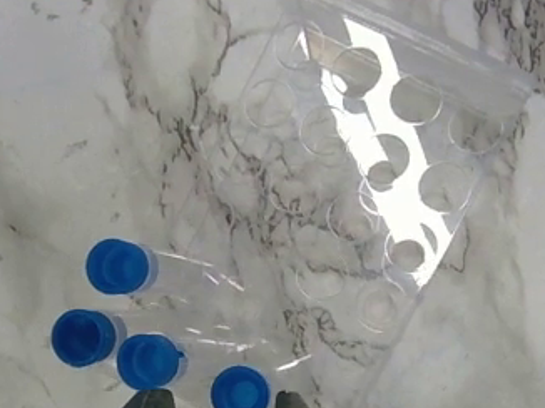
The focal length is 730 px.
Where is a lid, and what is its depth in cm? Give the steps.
Location: (241, 385)
Edges: (211, 394), (269, 394)
Size in the image = 269 - 211 = 58 px
True size ≈ 1.3 cm
Distance from the camera = focal length * true size / size in the image = 730 * 1.3 / 58 = 16.4 cm
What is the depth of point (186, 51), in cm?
25.3
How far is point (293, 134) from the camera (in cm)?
24.6
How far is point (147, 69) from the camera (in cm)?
25.5
